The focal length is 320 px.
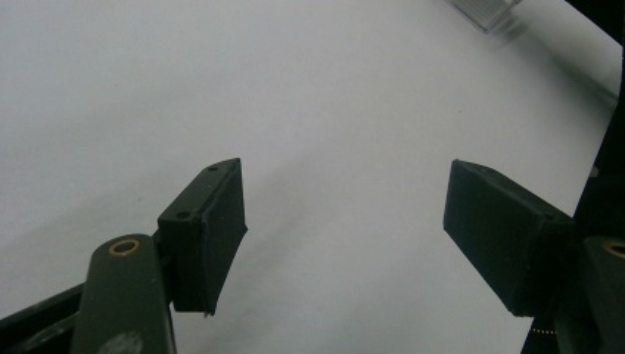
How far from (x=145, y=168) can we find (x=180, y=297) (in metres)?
0.099

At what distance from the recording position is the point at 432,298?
0.563 ft

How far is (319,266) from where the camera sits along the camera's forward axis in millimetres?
159

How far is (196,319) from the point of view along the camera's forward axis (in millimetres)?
132

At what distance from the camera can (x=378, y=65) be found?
0.246 meters

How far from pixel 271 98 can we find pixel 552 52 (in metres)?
0.348

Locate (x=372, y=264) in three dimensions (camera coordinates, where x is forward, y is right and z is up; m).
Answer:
(0.169, 0.031, -0.046)

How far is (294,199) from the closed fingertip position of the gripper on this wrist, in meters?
0.064

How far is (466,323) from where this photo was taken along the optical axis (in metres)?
0.172

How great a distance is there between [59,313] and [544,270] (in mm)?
102

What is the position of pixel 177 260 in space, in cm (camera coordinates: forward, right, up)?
(7.1, -3.0, -1.8)

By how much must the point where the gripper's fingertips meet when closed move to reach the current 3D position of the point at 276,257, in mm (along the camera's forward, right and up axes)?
(43, -27, -37)

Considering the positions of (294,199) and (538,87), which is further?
(538,87)

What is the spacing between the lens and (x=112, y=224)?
5.42 inches

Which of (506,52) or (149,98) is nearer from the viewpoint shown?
(149,98)

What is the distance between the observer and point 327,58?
0.231m

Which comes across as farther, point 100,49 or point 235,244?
point 100,49

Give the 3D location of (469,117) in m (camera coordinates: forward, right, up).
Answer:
(0.255, 0.125, 0.048)

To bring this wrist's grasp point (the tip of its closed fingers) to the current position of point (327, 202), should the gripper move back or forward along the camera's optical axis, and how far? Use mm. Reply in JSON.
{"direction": "forward", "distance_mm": 66}

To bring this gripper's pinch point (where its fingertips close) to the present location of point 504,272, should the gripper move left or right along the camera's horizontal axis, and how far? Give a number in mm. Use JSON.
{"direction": "right", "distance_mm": 38}

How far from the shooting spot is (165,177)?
0.154 m

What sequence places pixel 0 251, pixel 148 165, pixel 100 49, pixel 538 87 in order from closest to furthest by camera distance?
pixel 0 251 < pixel 148 165 < pixel 100 49 < pixel 538 87

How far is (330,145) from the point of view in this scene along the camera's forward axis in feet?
0.643

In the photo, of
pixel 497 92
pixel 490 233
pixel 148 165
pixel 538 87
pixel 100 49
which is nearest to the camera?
pixel 490 233

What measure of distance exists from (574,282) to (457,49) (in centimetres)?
28.0

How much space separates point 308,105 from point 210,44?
73 mm
